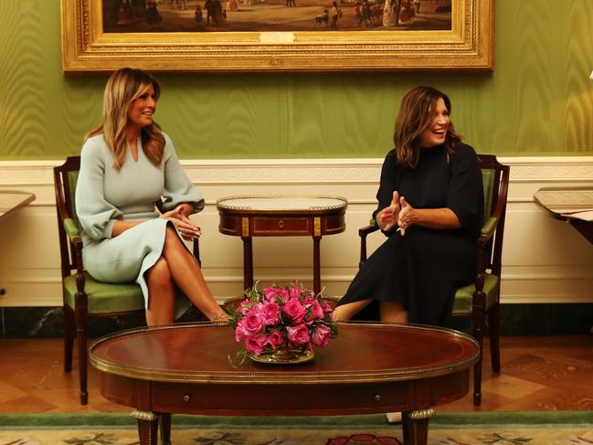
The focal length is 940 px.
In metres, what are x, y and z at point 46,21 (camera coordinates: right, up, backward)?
(-1.46, 1.17, -5.48)

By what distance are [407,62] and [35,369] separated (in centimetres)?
267

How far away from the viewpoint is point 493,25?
5402 millimetres

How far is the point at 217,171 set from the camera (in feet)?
18.1

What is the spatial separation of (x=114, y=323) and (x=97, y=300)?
123 cm

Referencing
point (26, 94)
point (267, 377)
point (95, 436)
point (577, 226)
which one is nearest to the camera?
point (267, 377)

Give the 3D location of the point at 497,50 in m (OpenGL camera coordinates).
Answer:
(1.17, 1.00, -5.48)

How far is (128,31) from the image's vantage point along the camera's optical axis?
5426 millimetres

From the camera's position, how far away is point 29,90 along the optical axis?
18.1 feet

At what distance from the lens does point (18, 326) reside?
18.5 feet

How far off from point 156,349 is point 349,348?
26.6 inches

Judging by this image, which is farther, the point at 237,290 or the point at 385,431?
the point at 237,290

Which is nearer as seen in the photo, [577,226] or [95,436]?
[95,436]

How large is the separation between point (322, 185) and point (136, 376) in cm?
272

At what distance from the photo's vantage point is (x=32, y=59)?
550cm

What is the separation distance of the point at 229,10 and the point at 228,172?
928 millimetres

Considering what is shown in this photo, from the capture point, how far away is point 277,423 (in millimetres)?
4020

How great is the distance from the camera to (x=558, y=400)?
433cm

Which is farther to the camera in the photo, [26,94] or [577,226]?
[26,94]

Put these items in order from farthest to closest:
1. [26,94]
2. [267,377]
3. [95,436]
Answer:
[26,94], [95,436], [267,377]

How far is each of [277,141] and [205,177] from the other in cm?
48

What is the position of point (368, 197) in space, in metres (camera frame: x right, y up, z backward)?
(0.42, 0.15, -5.55)

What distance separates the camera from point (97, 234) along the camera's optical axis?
458 cm
